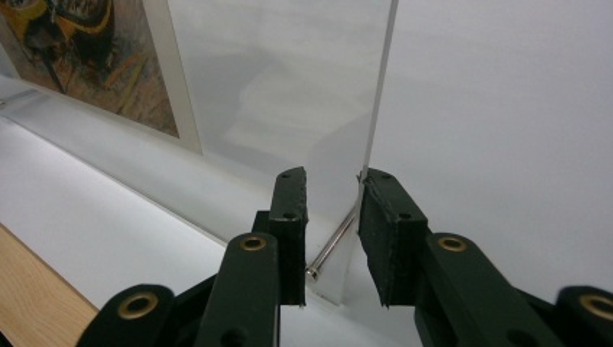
- Please determine how far apart the surface at (522, 117) and the surface at (610, 253) are. Give it in cm. Digits only.
= 9.5
- So how far away from us is the surface at (391, 104) in this picture? Give it in cm. Digits only.
= 22.6
- Looking at this photo, is the surface at (607, 155) farther from the camera than the surface at (534, 239)? Write 1 for yes and 0 for no.
= 1
- What depth would a depth sensor at the camera report for the surface at (522, 117)? Give it in cm. Digits only.
= 20.4
- Are the camera and the surface at (393, 310) separated by more than 30 cm? Write 1 for yes and 0 for no.
= 0
- Quick sanity check: the surface at (172, 273) more than 9 cm out from the camera? Write 1 for yes and 0 for no.
= 1
- Estimate the camera's range to the surface at (610, 253). Give it in cm. Digits only.
= 14.4
